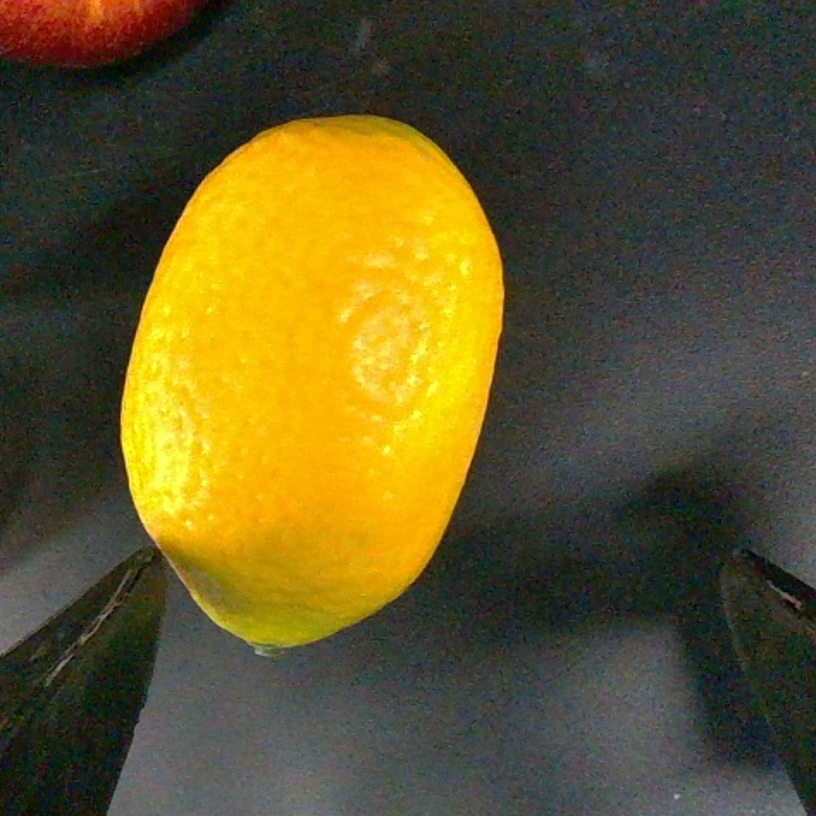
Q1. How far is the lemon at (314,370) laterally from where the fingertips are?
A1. 1.6 centimetres left

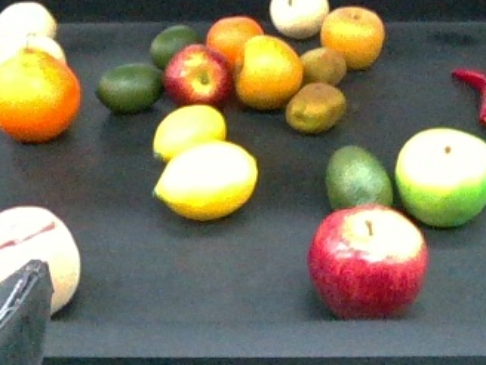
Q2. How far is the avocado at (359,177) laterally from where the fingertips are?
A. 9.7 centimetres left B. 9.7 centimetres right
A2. B

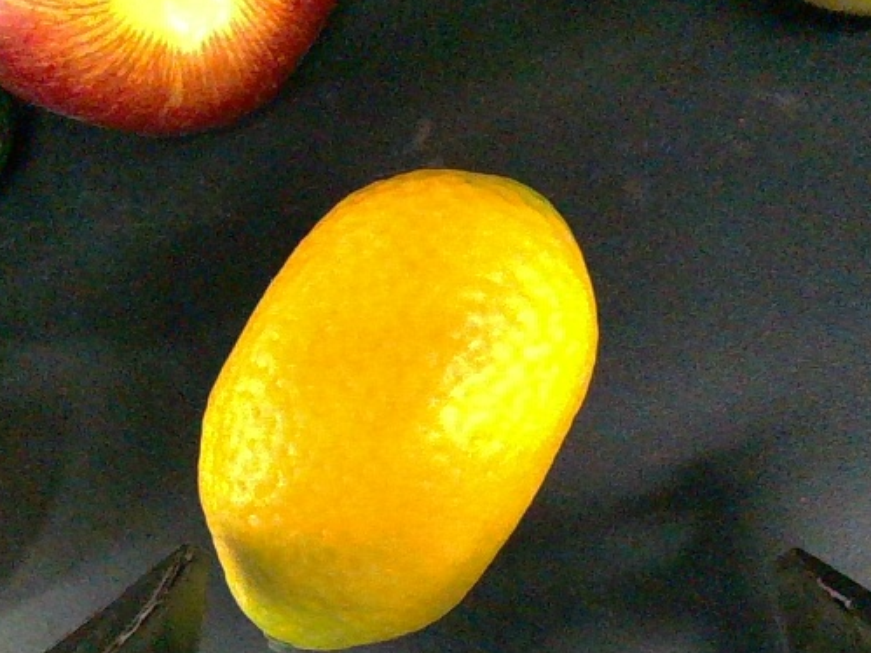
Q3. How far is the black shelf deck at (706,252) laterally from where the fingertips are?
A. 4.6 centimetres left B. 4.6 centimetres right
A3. B

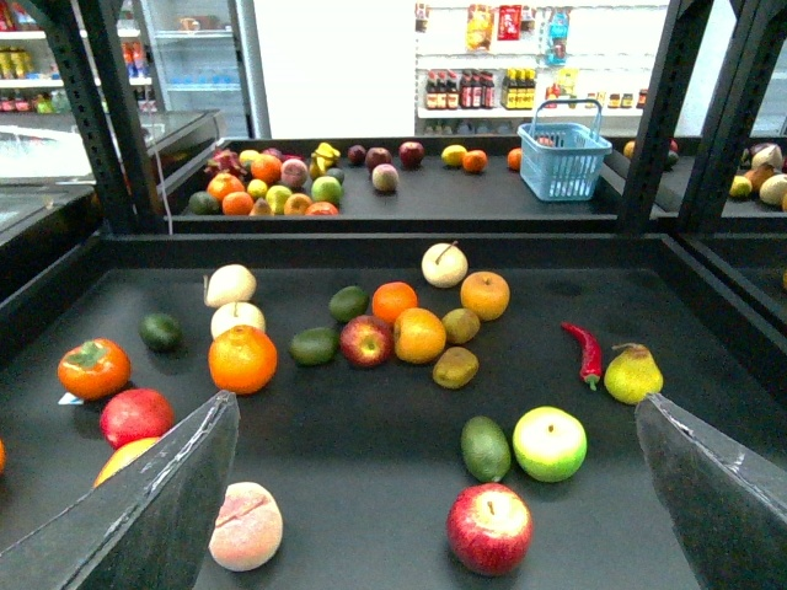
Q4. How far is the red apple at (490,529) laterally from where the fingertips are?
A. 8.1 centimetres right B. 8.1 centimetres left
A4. A

